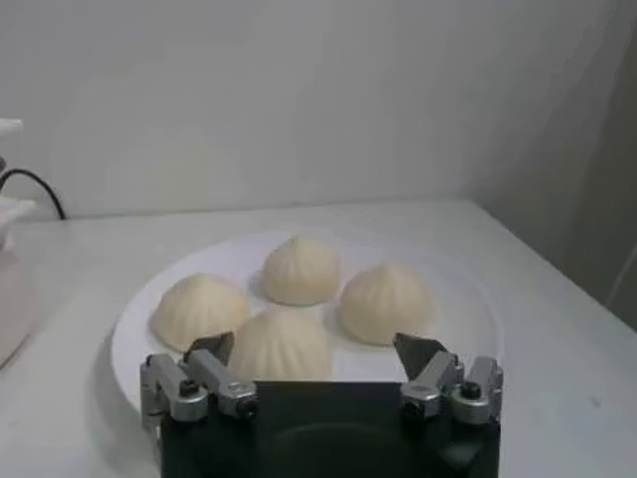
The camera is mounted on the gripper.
Prompt: How far into the scene is the spot at (171, 86), counting from the camera? Tell me briefly.
Response: Estimated at 57.1 centimeters.

Prompt: How far into the scene is the spot at (8, 256), counting from the camera? Tell me briefly.
Response: Estimated at 34.4 centimeters.

Prompt: How far into the scene is the spot at (131, 105), counting from the camera? Tell me briefly.
Response: Estimated at 57.6 centimeters.

Prompt: How far into the scene is the spot at (103, 424), counting from the camera? Tell me briefly.
Response: Estimated at 29.0 centimeters.

Prompt: How far into the scene is the spot at (78, 98), counting from the camera? Tell me briefly.
Response: Estimated at 56.4 centimeters.

Prompt: How far into the scene is the spot at (545, 392), counting from the camera? Tell me briefly.
Response: Estimated at 31.5 centimeters.

Prompt: In this picture, how far from the camera is the spot at (522, 363)? Tell me briefly.
Response: I'd estimate 34.4 centimeters.

